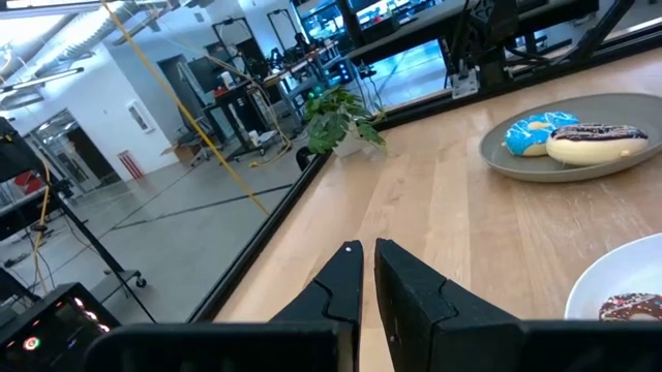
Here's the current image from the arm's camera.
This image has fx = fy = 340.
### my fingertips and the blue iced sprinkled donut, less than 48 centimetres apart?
Yes.

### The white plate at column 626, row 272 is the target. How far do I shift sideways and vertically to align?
Right 19.4 centimetres; down 7.8 centimetres.

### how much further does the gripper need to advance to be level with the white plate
10.2 centimetres.

